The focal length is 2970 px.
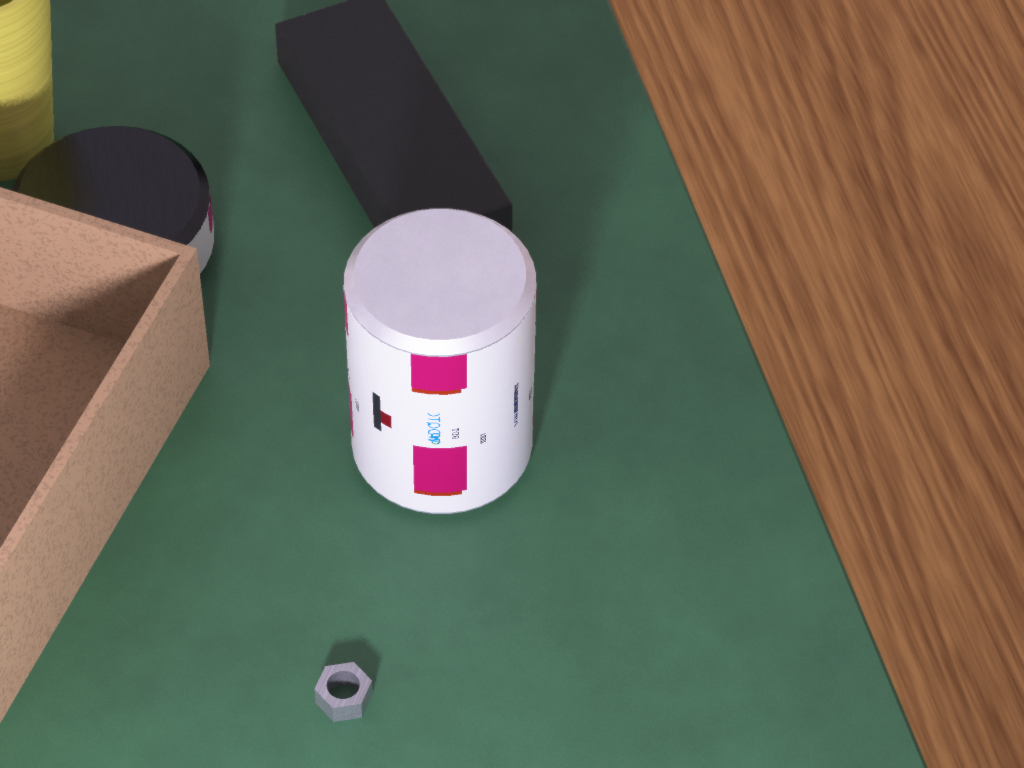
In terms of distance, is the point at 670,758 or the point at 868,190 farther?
the point at 868,190

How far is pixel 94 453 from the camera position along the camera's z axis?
1.147 m

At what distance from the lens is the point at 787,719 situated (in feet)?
3.747

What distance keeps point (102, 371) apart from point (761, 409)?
0.904 ft

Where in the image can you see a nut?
[340, 678]

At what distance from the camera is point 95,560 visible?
1.185 metres

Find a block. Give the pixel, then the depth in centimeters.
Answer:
(384, 114), 130.1 centimeters

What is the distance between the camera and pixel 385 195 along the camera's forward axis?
1271 millimetres

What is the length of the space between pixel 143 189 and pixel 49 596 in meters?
0.202

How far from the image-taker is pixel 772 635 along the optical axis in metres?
1.166

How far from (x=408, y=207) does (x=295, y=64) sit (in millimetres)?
104

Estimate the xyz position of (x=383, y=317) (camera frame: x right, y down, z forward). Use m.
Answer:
(-0.049, -0.025, 1.122)

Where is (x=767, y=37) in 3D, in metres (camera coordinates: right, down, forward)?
(0.209, -0.283, 2.428)

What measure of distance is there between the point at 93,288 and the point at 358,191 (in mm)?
135

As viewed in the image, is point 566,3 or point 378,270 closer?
point 378,270

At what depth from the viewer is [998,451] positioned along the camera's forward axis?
2.168 m

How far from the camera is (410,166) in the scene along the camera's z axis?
128.2cm

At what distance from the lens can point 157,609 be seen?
3.840 feet

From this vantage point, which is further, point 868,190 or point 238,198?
point 868,190
